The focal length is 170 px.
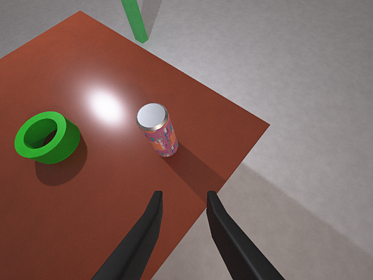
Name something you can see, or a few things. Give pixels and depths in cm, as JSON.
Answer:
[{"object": "can", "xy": [157, 128], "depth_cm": 25.5}]

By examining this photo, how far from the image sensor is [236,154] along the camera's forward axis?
364mm

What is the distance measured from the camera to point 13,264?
0.310 metres

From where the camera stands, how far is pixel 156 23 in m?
1.937

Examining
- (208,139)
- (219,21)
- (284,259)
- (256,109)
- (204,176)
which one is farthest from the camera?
(219,21)

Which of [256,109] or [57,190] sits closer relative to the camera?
[57,190]

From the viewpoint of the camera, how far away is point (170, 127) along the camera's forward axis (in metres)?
0.292

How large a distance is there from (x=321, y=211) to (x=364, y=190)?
32.2 centimetres

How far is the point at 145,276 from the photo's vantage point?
0.941 ft

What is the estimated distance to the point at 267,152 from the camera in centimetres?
120.0

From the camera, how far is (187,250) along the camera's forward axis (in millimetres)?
994

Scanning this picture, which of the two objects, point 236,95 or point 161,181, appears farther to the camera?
point 236,95

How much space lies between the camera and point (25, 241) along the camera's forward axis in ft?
1.068

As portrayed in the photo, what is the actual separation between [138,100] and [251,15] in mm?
2105

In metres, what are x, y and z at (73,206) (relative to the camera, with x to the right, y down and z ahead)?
(-0.237, 0.138, 0.346)

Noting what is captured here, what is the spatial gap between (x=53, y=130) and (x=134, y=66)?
27.9cm

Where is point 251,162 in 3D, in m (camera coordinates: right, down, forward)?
(0.463, 0.160, 1.180)

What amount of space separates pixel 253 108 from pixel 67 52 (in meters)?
1.245
